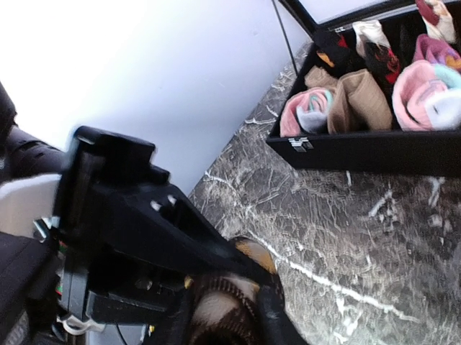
Q: Suppose the fingertips of the gripper sit at the origin. Along the camera axes, x right, y up, z backward, where is the sock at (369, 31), in centimeters?
A: 21.5, 26.2, -18.8
